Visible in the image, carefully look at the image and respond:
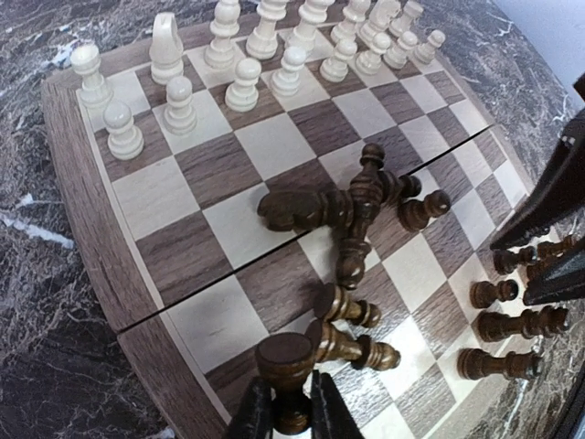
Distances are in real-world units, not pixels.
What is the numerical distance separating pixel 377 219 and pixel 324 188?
0.097 ft

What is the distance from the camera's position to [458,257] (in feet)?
0.51

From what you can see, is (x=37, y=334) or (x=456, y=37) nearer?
(x=37, y=334)

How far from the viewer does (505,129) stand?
0.837 ft

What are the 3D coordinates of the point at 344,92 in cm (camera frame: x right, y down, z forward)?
(3.5, -7.4, 17.0)

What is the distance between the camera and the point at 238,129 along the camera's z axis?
145 mm

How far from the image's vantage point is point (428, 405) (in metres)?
0.12

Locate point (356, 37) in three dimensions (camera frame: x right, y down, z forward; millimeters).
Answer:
(52, -132, 195)

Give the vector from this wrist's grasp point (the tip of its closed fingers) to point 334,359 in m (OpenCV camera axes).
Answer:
(0.017, 0.001, 0.022)

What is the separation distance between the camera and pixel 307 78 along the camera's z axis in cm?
16.7

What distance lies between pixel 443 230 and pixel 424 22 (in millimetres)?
271

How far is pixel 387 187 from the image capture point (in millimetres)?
137

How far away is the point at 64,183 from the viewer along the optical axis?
0.12 metres

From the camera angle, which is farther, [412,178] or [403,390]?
[412,178]

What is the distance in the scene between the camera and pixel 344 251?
128 mm

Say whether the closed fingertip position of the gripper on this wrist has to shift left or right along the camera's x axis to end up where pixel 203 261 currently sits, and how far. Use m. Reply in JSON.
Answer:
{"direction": "left", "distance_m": 0.035}

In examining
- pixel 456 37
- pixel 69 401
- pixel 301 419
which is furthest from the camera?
pixel 456 37

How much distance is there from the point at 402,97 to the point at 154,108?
0.15 metres

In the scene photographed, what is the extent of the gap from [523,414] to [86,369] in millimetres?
295

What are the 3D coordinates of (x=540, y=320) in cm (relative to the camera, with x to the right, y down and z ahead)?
(12.1, 4.7, 10.9)

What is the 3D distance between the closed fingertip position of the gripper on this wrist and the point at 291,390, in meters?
0.01

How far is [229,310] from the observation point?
11.8 cm

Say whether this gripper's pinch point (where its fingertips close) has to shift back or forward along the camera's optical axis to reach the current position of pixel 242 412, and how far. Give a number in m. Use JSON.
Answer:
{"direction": "back", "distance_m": 0.024}

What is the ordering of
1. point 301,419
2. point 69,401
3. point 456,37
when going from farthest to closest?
point 456,37
point 69,401
point 301,419

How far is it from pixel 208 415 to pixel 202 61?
0.17 m

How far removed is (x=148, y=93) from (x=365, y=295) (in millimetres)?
143

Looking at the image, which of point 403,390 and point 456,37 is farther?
point 456,37
